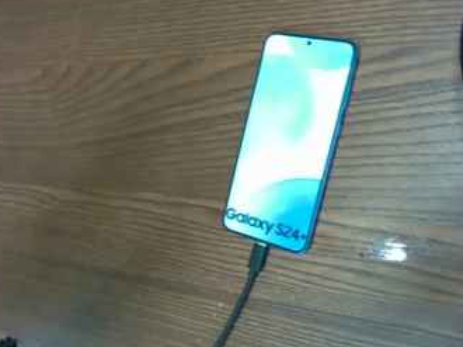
Roughly how long would you say the phone is? A rough figure will do. -> 0.16 meters
Camera-to-phone range? A rough figure will do. -> 0.33 meters
